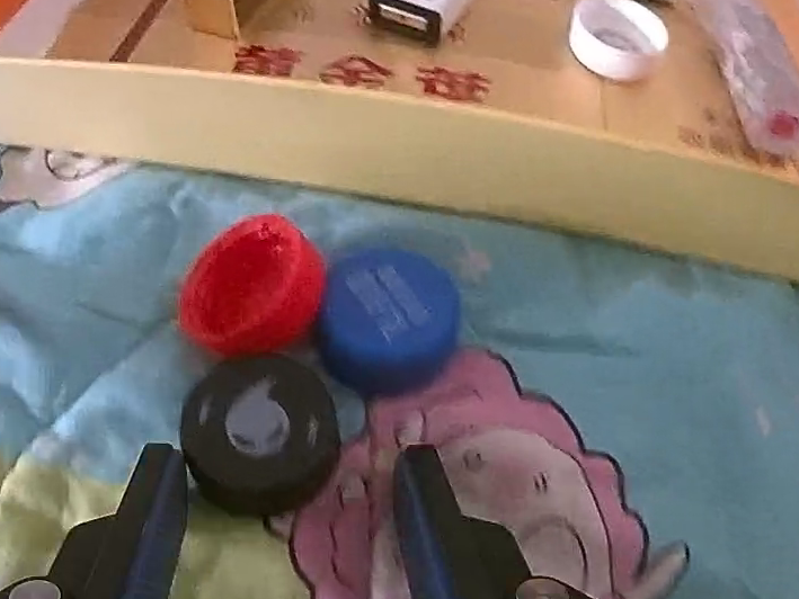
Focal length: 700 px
Question: From the camera's perspective, is 'to the left of the red cap @ (252,285)' a wrong description of where the blue cap @ (388,320) is?
Answer: yes

Question: If I poke the left side of the black cap @ (262,434), as seen in the image, does it move closer to the blue cap @ (388,320)?
Answer: yes

Question: Swinging the camera to the right, is the white cap @ (619,36) lost from view later or earlier than the middle of the current shot?
Answer: later

Question: From the camera's view, does putting your hand on the right side of the red cap @ (252,285) and pushing move the red cap @ (252,285) toward the white cap @ (619,36)?
Answer: no

Question: Judging sizes from this photo as if everything were the same distance away, would you overestimate or underestimate the size of the white cap @ (619,36) relative to the black cap @ (262,434)?
Answer: underestimate

Question: If the camera had to dodge the black cap @ (262,434), which way should it dodge, right or left?
Answer: right

